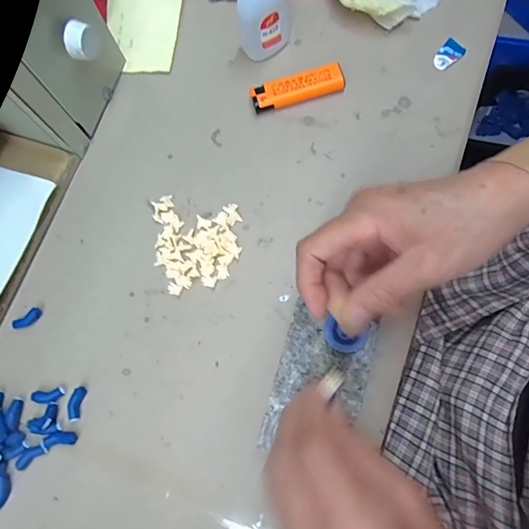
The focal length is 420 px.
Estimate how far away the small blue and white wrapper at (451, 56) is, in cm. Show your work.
Edges: (458, 43), (437, 69)
Actual span ≈ 3.0 cm
Span in the image = √((458 - 437)² + (69 - 43)²) = 33 px
Distance from the camera = focal length × actual span / span in the image = 420 × 3.0 / 33 = 38.2 cm
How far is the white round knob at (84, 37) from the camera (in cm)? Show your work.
Edges: (79, 20), (79, 60)
Actual span ≈ 3.0 cm
Span in the image = 60 - 20 = 40 px
Distance from the camera = focal length × actual span / span in the image = 420 × 3.0 / 40 = 31.5 cm
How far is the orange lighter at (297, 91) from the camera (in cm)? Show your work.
Edges: (252, 101), (343, 75)
Actual span ≈ 8.2 cm
Span in the image = √((343 - 252)² + (101 - 75)²) = 95 px
Distance from the camera = focal length × actual span / span in the image = 420 × 8.2 / 95 = 36.3 cm
